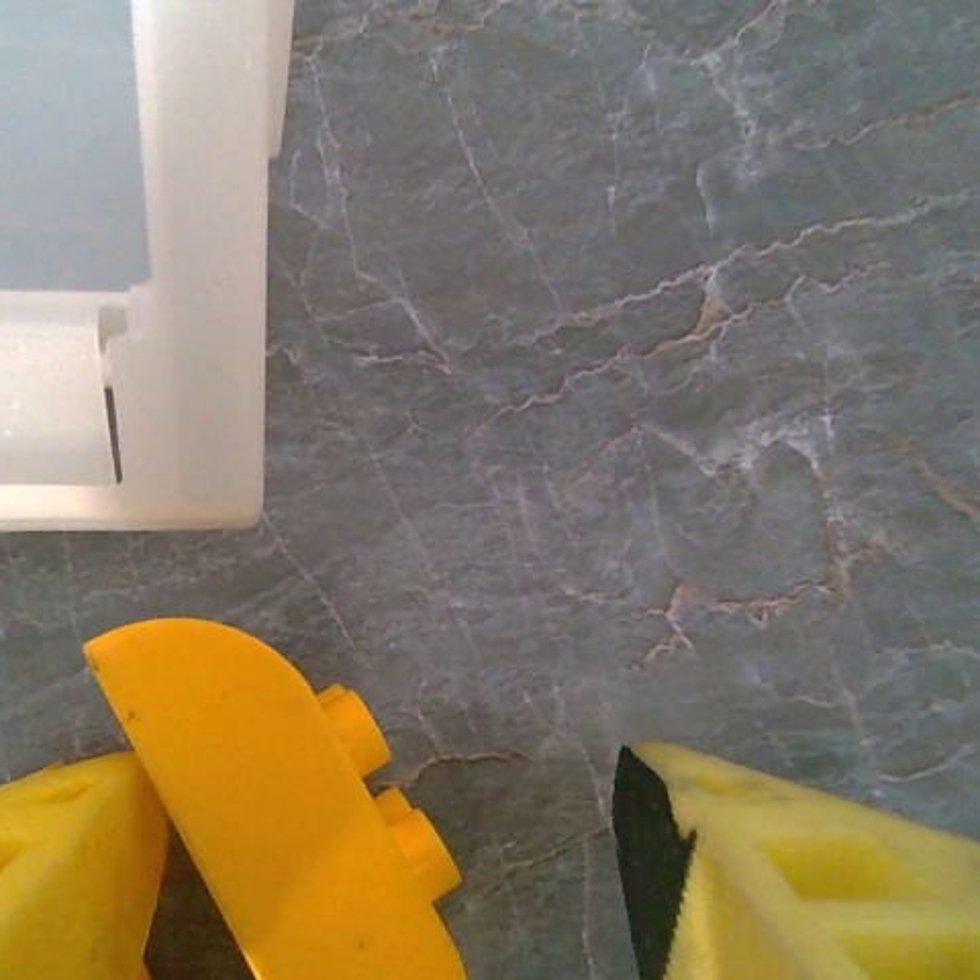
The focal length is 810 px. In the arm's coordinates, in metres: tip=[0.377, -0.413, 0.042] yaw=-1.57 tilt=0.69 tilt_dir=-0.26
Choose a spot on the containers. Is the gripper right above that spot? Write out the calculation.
Containers: pixel (207, 307)
Where the gripper would land: (386, 789)
Offset right in the image: about -0.021 m
Offset up in the image: about 0.047 m
Image right, in the arm's axes = (cos(yaw), sin(yaw)) = (cos(-1.57), sin(-1.57)) = (0.001, -1.000)
Image up, in the arm's axes = (-sin(yaw), cos(yaw)) = (1.000, 0.001)
Move = offset right * image right + offset up * image up = -0.021 * (0.001, -1.000) + 0.047 * (1.000, 0.001) = (0.047, 0.021) m
Target = tip + move = (0.377, -0.413) + (0.047, 0.021) = (0.424, -0.392) m
Distance to move = sqrt(0.047^2 + 0.021^2) = 0.051 m
Lined up (within 0.02 m)? 0.051 >= 0.02, so no
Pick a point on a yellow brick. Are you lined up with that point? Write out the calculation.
Yellow brick: pixel (280, 807)
Where the gripper would land: (386, 789)
Offset right in the image: about -0.013 m
Offset up in the image: about 0.000 m
Image right, in the arm's axes = (cos(yaw), sin(yaw)) = (cos(-1.57), sin(-1.57)) = (0.001, -1.000)
Image up, in the arm's axes = (-sin(yaw), cos(yaw)) = (1.000, 0.001)
Move = offset right * image right + offset up * image up = -0.013 * (0.001, -1.000) + 0.000 * (1.000, 0.001) = (0.000, 0.013) m
Target = tip + move = (0.377, -0.413) + (0.000, 0.013) = (0.377, -0.400) m
Distance to move = sqrt(0.000^2 + 0.013^2) = 0.013 m
Lined up (within 0.02 m)? 0.013 < 0.02, so yes
